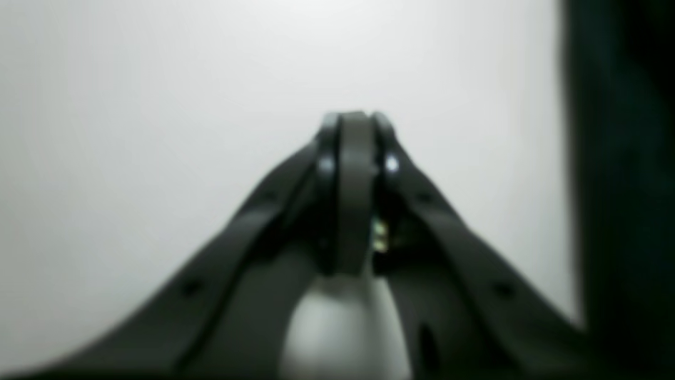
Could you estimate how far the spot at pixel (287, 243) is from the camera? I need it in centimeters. I'd estimate 8.6 cm.
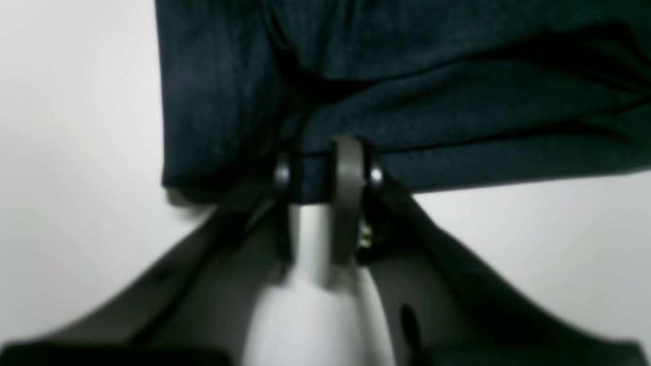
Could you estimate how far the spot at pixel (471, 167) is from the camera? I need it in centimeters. I'd estimate 13.9 cm.
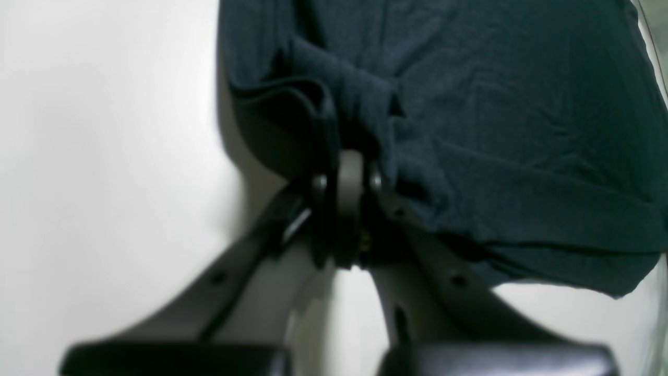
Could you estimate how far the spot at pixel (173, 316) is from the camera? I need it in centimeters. I'd estimate 5.2 cm.
